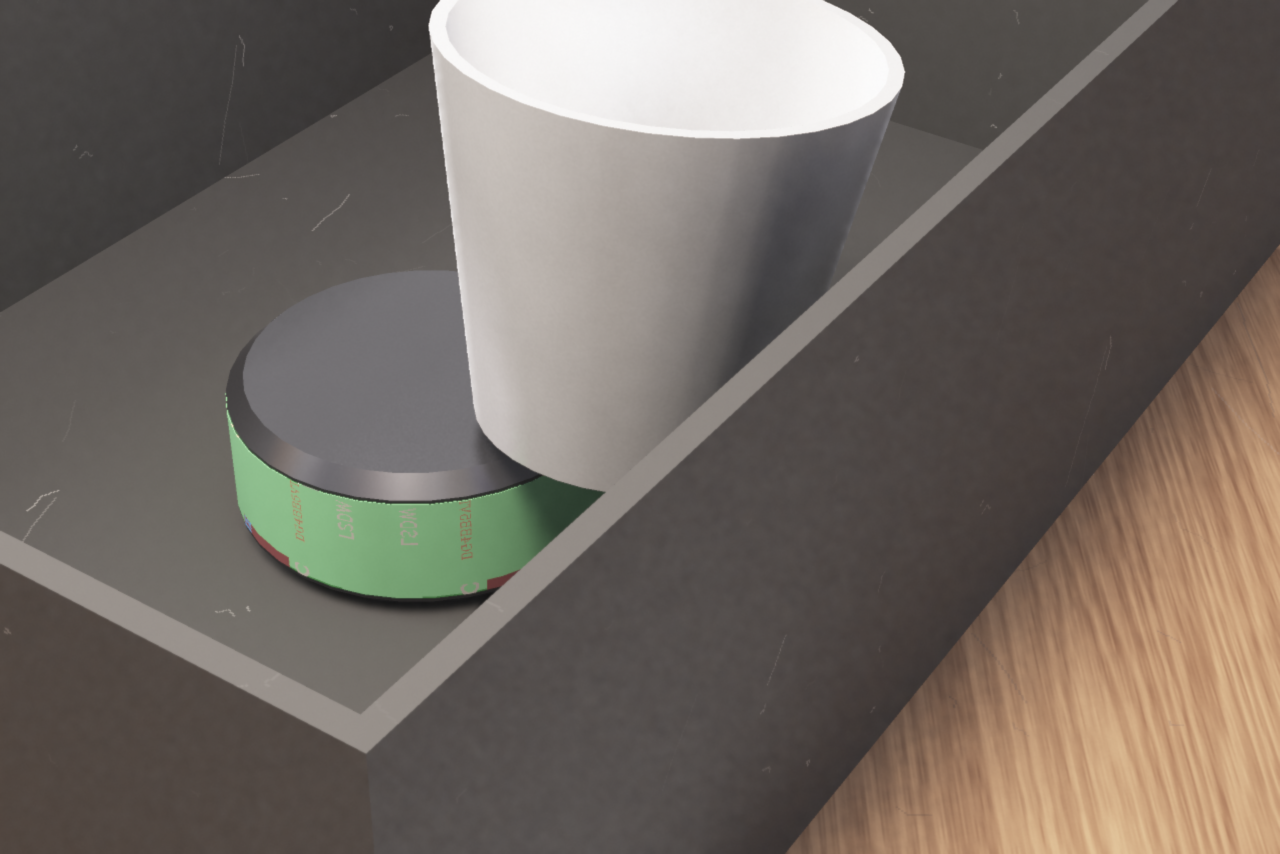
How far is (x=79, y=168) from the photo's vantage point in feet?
1.805

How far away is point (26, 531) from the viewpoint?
0.474m

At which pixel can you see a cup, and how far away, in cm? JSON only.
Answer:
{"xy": [641, 218], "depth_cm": 38.1}

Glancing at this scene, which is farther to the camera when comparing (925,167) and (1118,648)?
(925,167)

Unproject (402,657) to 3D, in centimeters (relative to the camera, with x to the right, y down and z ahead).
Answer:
(-4.9, 4.8, 44.3)

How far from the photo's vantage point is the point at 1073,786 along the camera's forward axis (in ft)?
1.388

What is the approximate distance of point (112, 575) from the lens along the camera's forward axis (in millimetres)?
463

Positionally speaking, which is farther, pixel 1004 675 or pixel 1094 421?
pixel 1094 421

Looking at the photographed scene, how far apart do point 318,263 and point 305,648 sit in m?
0.150

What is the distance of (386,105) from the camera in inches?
25.02

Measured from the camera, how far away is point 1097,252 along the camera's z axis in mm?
443

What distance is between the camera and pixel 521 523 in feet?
1.468

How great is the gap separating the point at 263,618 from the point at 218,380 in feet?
0.293

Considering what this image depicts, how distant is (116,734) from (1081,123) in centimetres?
21.6

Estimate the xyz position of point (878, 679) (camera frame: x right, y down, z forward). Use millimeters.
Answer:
(46, 49, 417)

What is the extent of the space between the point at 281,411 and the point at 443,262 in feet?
0.403

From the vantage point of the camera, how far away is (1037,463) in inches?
18.08

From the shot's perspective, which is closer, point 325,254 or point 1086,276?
point 1086,276
